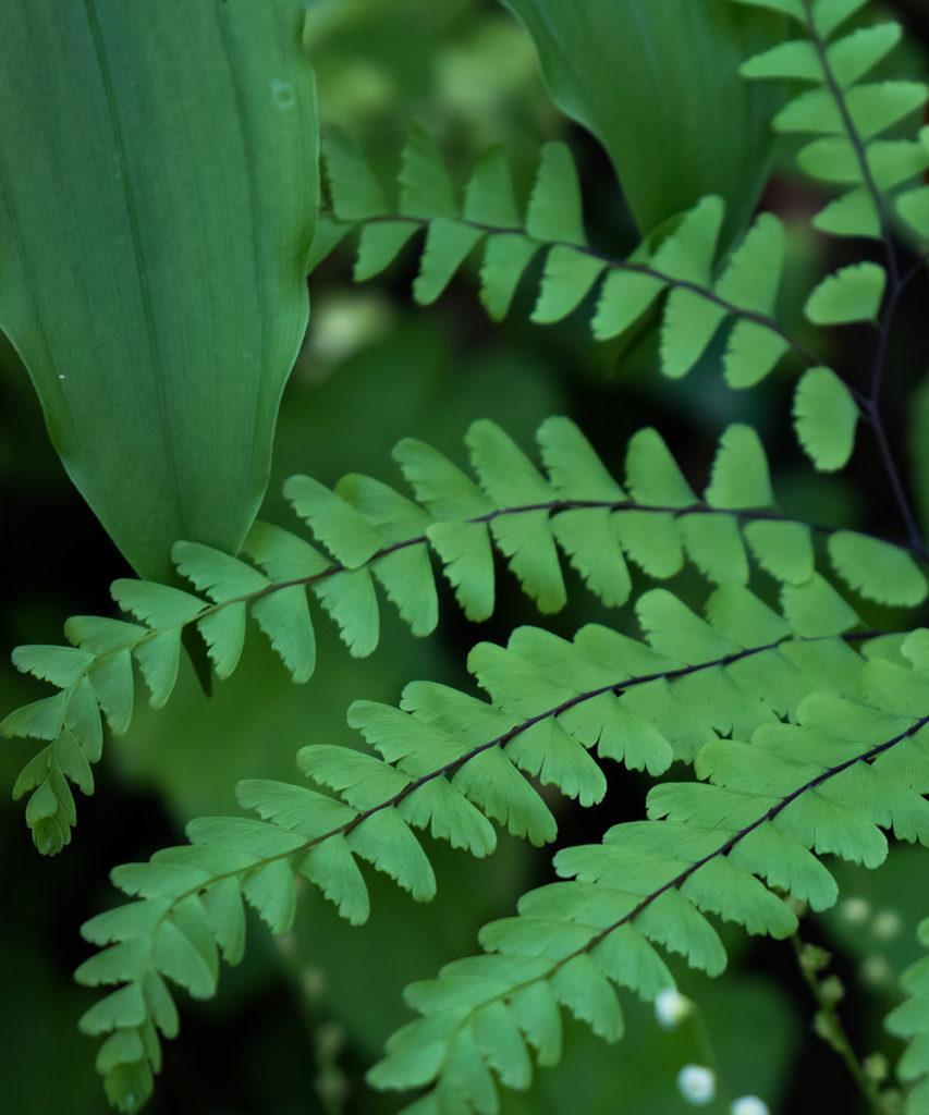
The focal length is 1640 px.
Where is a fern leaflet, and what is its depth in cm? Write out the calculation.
Location: (445, 791)
Opposite edges: (77, 975), (896, 640)
Size in the image = sqrt((896 - 77)^2 + (975 - 640)^2) = 885 px
Physical size ≈ 15.5 cm
Depth = focal length * physical size / size in the image = 1640 * 15.5 / 885 = 28.7 cm
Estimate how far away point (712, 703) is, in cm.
30.3
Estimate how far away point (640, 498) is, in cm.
33.2
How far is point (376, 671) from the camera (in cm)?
41.6
